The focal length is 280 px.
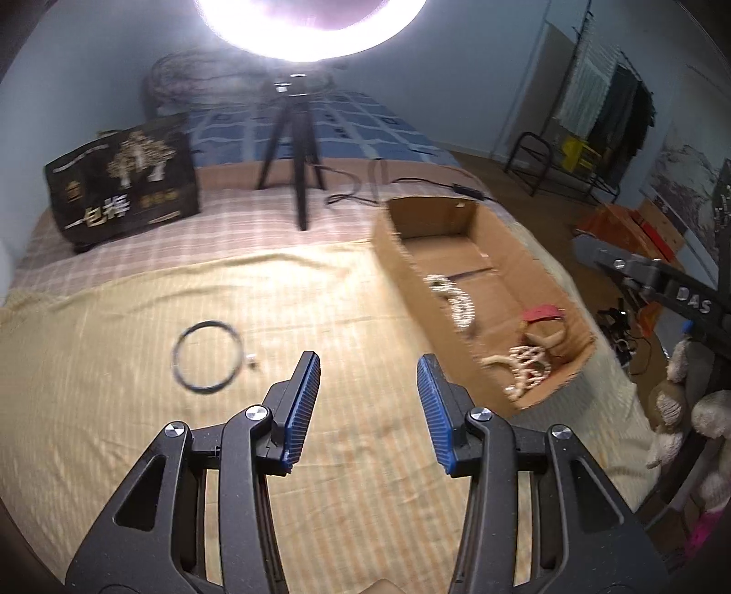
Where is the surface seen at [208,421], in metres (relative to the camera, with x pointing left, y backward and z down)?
(0.124, -0.179, 0.105)

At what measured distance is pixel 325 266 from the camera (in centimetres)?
30.9

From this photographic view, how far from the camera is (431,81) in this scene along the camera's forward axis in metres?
1.351

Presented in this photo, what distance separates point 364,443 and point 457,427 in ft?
0.493

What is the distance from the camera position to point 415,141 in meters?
0.758

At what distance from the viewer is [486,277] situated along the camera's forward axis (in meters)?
0.348

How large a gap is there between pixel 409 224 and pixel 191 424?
324mm

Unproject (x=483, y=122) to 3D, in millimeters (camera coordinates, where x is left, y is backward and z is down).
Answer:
(-842, -1636, -1195)

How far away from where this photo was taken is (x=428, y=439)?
205 millimetres

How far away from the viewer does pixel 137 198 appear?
265mm

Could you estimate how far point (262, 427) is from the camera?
0.071 m

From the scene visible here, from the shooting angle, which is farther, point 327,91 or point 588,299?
point 588,299

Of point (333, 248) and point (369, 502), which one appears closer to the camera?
point (369, 502)

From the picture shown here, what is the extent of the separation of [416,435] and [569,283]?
1.217ft

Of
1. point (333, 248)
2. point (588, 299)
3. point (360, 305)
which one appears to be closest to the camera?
point (360, 305)

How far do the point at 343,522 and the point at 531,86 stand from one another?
95.69 inches

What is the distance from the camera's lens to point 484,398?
0.197 metres

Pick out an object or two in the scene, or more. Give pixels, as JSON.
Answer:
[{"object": "striped yellow cloth", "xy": [137, 434]}, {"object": "black ring", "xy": [207, 357]}]
